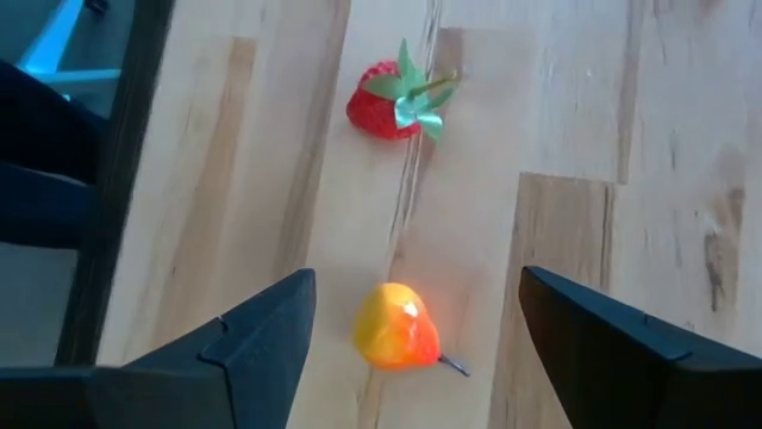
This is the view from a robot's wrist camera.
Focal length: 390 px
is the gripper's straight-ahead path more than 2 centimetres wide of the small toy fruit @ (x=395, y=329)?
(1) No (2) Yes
(2)

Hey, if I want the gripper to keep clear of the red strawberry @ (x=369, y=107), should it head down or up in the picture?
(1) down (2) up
(1)

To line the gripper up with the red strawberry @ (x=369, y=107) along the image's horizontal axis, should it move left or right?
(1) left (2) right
(1)

